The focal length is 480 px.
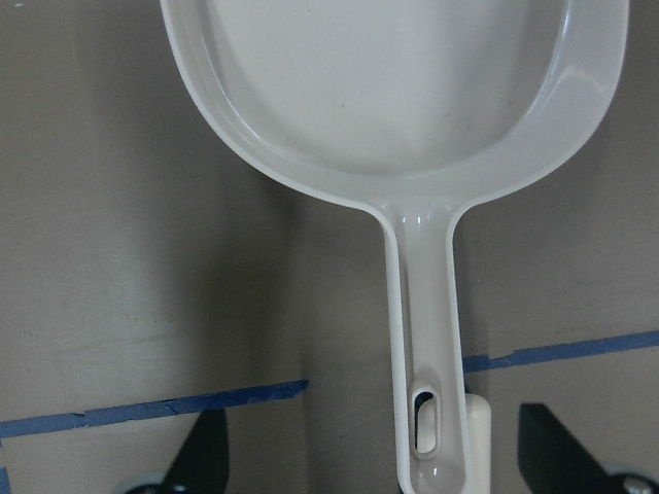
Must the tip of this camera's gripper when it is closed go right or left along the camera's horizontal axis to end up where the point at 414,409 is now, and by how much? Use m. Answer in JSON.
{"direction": "right", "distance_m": 0.024}

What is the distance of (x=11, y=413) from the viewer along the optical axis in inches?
10.74

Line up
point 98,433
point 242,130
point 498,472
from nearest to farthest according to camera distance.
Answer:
point 242,130, point 98,433, point 498,472

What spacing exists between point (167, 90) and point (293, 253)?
0.112m

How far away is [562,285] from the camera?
0.955 feet

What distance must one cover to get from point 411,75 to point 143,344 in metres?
0.215

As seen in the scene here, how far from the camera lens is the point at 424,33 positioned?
0.863 ft

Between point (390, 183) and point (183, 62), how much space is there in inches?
4.69

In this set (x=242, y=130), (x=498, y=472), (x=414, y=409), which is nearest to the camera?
(x=414, y=409)

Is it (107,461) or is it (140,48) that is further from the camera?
(107,461)

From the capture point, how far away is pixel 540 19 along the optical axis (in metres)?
0.267

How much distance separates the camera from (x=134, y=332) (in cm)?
27.3

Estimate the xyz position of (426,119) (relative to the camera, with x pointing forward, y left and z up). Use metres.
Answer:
(0.270, -0.053, 0.073)

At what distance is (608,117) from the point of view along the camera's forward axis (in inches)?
11.03

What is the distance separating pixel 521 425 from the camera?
5.71 inches

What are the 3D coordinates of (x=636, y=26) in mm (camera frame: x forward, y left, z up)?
(275, -176, 129)

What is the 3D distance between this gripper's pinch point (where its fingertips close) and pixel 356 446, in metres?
0.147

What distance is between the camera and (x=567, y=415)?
303 millimetres

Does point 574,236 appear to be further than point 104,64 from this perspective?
Yes

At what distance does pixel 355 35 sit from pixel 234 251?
137 mm

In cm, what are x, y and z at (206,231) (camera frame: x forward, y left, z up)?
(26.8, 7.1, 1.0)

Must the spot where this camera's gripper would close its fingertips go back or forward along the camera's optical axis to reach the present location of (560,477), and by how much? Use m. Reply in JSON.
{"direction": "back", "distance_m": 0.040}

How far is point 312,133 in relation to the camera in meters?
0.265

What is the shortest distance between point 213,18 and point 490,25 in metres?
0.151

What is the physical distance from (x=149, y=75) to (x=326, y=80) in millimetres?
95

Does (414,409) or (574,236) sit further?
(574,236)

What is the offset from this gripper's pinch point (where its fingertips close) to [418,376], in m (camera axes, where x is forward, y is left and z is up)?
(0.049, -0.025, 0.002)
